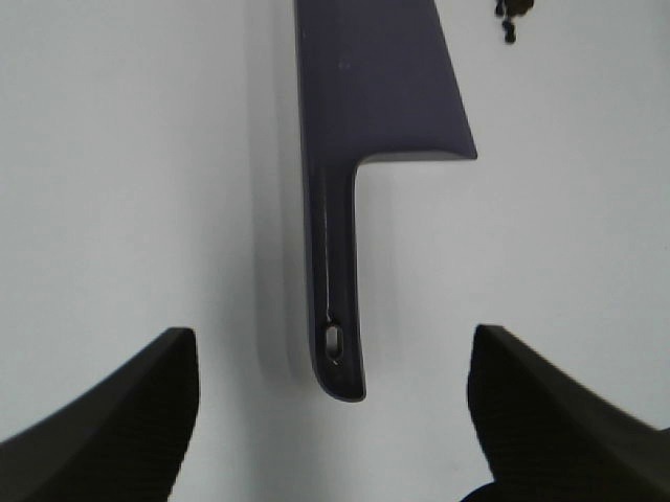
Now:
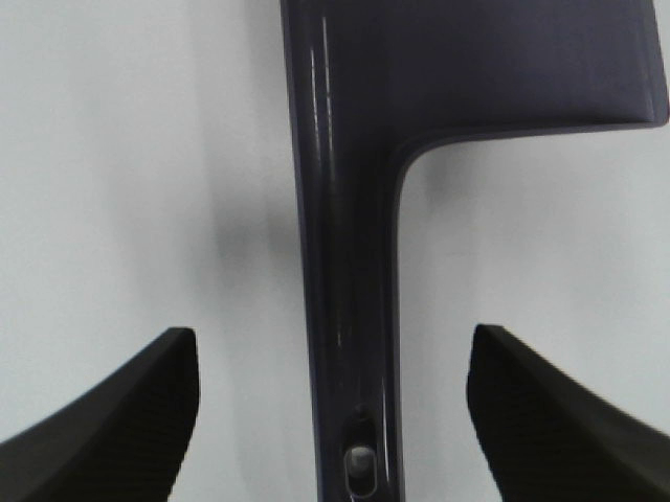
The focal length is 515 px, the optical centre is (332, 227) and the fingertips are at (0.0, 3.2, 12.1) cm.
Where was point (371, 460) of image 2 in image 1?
[339, 334]
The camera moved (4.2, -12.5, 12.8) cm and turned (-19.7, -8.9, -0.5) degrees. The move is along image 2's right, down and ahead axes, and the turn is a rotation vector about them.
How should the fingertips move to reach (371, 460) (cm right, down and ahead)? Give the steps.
Match in image 1: (339, 334)
Lens distortion: small
Without the rotation = (339, 334) rotated by (19.7, 8.9, 0.5) degrees = (420, 155)
Disparity in y = 155 - 460 = -305 px
Pixels from centre = 155 - 227 = -72 px
Depth = (focal length * move down - pixels from centre * move ahead) / disparity = (515 * (-12.5) - (-72) * 12.8) / (-305) = (-6437.5 - (-921.6)) / (-305) = -5515.9 / (-305) = 18.1 cm
Right of the camera = (x - centre x) * depth / focal length = (371 - 332) * 18.1 / 515 = 1.4 cm
Down from the camera = (y - centre y) * depth / focal length = (460 - 227) * 18.1 / 515 = 8.2 cm
From the fingertips = (right, down, depth) - fingertips = (1.4, 8.2, 18.1) - (0.0, 3.2, 12.1) = (1.4, 5.0, 6.0) cm
Would the fingertips close on that exact spot? no
